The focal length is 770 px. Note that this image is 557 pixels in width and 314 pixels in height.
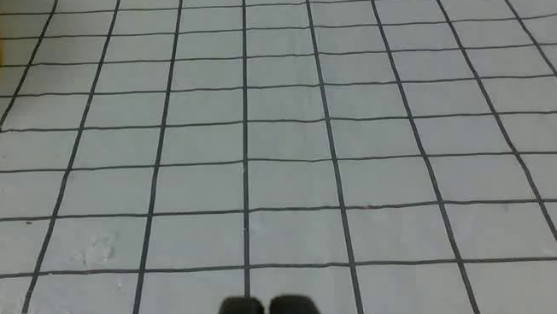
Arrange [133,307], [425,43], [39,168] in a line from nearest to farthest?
[133,307]
[39,168]
[425,43]

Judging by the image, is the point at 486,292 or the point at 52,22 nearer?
the point at 486,292

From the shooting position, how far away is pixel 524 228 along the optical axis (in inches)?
14.37

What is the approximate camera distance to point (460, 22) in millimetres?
532

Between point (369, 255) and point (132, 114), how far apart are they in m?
0.174

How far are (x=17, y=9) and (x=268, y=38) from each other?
0.634 ft

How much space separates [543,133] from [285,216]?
153 millimetres

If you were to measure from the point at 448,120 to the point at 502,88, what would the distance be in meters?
0.049

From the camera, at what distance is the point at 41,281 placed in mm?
341

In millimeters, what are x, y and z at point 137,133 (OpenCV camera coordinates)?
(-79, -13, 433)

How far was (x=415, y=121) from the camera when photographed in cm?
43.8

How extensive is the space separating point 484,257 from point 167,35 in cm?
27.5

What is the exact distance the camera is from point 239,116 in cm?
44.5

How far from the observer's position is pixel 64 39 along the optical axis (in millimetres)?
526

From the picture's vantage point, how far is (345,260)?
34.8 cm

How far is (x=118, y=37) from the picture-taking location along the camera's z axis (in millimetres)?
526

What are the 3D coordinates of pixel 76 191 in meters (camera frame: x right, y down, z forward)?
(-0.103, 0.018, 0.393)

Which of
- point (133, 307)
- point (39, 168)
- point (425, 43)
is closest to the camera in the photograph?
point (133, 307)

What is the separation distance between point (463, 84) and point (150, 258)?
22.3 centimetres

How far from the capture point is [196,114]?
0.448 metres

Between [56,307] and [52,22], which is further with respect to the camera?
[52,22]

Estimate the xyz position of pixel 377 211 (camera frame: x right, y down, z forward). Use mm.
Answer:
(47, 26, 375)
